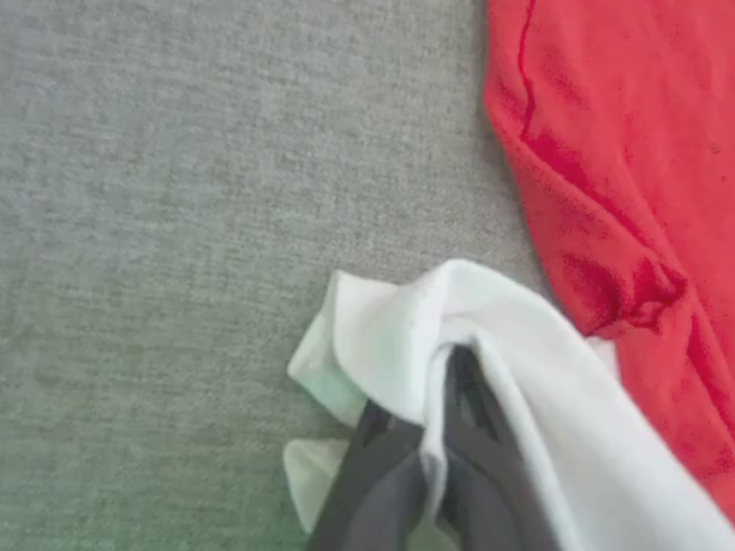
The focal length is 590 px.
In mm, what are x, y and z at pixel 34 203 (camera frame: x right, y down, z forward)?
(-54, -12, 99)

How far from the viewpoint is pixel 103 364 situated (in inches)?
3.75

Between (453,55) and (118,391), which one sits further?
(453,55)

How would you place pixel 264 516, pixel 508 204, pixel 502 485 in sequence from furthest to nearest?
pixel 508 204, pixel 264 516, pixel 502 485

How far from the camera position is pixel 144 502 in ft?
0.300

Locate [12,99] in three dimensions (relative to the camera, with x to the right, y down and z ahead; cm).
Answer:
(-5.9, -3.0, 10.3)

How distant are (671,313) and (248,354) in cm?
8.0

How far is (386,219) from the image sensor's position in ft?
0.363

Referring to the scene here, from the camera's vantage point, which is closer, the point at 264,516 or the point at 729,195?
the point at 264,516

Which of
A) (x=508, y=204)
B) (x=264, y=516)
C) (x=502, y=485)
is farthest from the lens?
(x=508, y=204)

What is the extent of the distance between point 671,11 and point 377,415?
0.124 metres

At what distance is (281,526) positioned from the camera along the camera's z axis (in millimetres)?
94

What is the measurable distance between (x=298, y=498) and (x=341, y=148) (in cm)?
6.3

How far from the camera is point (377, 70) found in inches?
4.67

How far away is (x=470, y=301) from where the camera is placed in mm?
94

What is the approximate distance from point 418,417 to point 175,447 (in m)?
0.042

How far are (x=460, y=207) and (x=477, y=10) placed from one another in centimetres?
4.6

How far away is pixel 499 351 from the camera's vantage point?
0.090 metres

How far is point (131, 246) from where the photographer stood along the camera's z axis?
0.101m

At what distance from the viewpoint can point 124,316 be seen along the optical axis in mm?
98

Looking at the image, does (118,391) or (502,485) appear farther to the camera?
(118,391)

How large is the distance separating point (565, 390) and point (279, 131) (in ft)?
0.224

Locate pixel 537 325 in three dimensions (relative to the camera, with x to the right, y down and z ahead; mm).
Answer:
(28, 8, 93)
